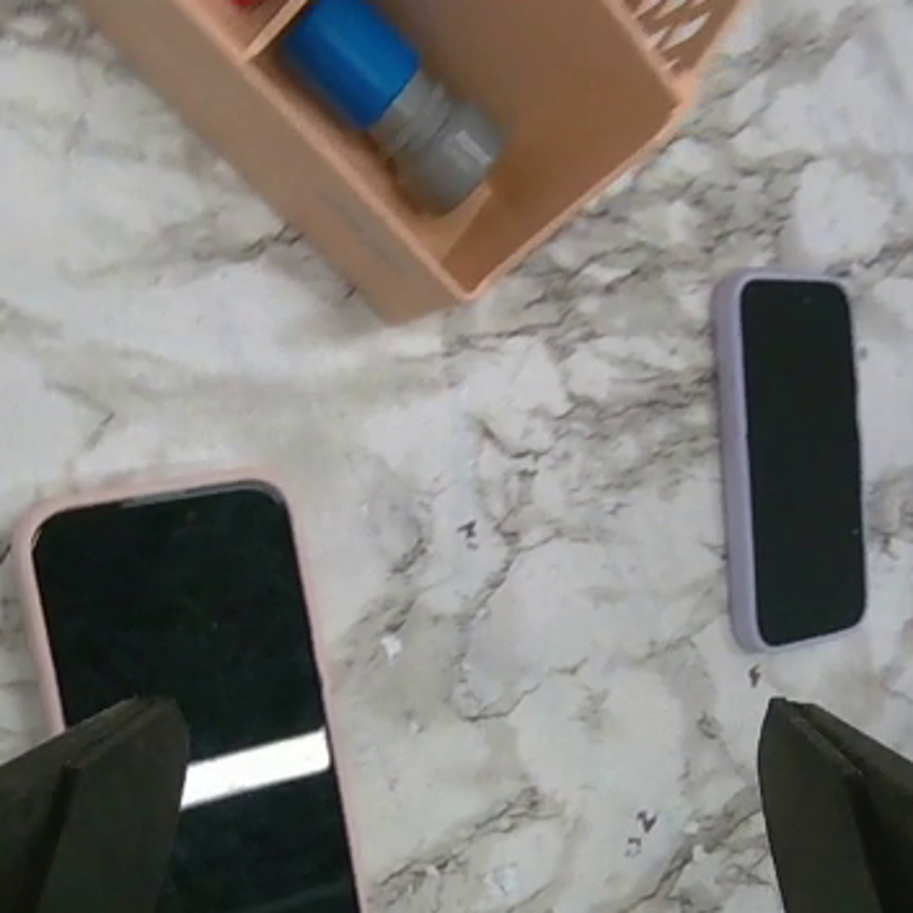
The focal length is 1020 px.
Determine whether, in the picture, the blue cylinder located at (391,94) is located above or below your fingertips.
above

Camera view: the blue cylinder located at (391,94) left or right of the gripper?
left

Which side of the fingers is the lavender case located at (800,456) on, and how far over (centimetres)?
right: 12.3 cm

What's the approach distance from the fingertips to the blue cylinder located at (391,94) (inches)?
8.2 in

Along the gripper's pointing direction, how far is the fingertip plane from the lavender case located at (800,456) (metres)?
0.228 m

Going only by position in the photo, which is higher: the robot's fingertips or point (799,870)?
the robot's fingertips

